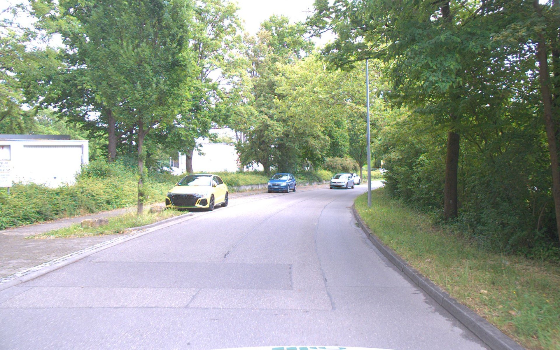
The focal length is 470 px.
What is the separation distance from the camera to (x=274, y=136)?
40.3 m

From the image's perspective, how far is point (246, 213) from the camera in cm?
1851

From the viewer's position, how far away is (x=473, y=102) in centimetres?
1115

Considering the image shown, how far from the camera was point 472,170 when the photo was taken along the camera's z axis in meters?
11.3

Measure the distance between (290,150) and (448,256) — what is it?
41.7 metres

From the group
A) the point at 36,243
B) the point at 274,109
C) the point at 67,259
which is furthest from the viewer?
the point at 274,109

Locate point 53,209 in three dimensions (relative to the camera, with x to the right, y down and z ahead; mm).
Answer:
(-7371, 1126, 15028)

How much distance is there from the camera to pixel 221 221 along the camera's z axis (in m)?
15.3

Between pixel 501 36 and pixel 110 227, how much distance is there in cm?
1005

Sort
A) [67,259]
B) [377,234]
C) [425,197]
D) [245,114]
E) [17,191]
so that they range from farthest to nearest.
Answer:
[245,114] > [425,197] > [17,191] > [377,234] > [67,259]

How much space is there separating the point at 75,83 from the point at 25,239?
53.9 feet

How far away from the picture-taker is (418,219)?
48.3 feet

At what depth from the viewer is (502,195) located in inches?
410

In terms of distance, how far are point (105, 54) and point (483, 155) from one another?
1083cm

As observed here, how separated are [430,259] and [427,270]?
829mm

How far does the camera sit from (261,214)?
1801 cm

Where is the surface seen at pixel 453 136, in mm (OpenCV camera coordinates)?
(4590, -917, 12770)

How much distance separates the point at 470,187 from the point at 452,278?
5.37 metres

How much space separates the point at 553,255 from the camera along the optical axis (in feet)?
26.1

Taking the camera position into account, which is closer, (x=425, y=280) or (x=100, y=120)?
(x=425, y=280)

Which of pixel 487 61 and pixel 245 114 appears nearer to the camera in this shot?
pixel 487 61

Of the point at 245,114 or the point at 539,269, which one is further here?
the point at 245,114

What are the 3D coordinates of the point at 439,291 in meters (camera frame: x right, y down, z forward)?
(1.97, 1.44, 5.99)
